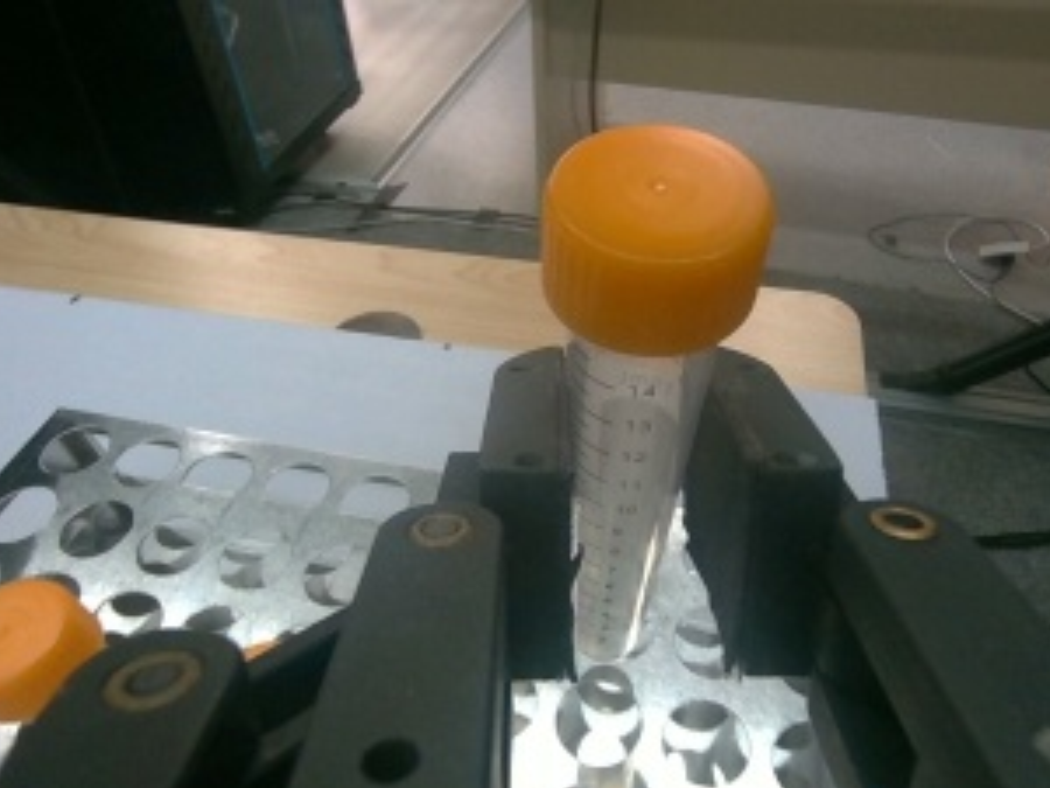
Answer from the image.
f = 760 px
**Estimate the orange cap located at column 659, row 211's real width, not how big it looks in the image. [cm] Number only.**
1.7

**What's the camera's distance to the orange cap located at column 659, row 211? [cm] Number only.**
5.6

